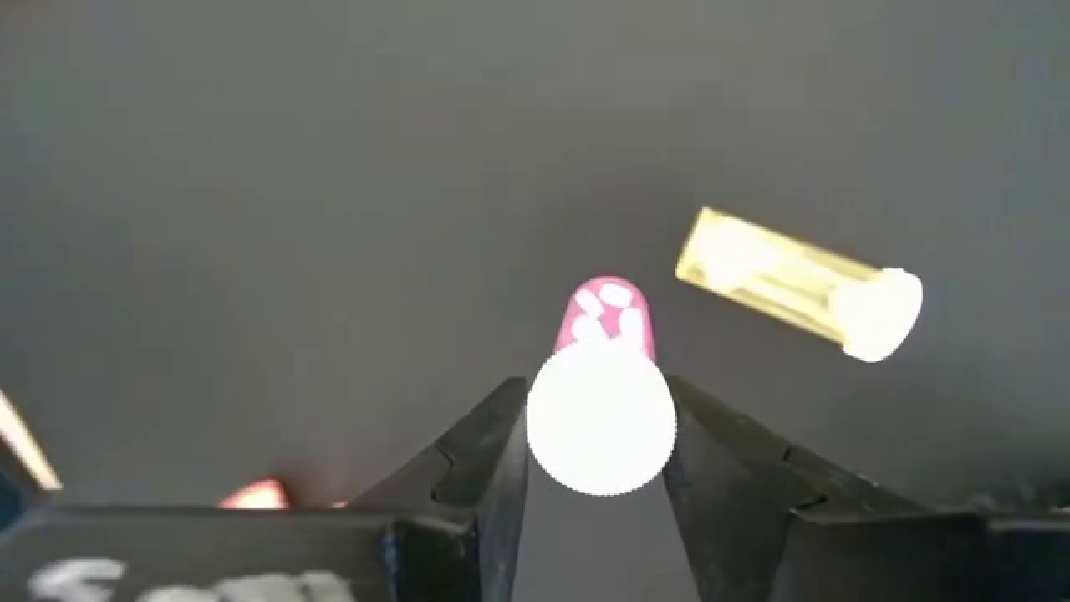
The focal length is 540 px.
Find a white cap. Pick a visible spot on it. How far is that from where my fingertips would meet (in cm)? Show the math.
Where the fingertips would meet: pixel (589, 396), depth ≈ 10.9 cm
White cap: pixel (599, 398), depth ≈ 9.7 cm
Forward = object depth - fingertip depth = 9.7 - 10.9 = -1.2 cm
Right of the fingertips ≈ 0.1 cm
Down from the fingertips ≈ -0.2 cm
Straight-line distance = √(forward² + right² + down²) = √((-1.2)² + 0.1² + (-0.2)²) = 1.2 cm
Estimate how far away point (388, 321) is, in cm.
21.2
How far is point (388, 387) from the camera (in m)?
0.219
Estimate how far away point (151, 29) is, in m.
0.204
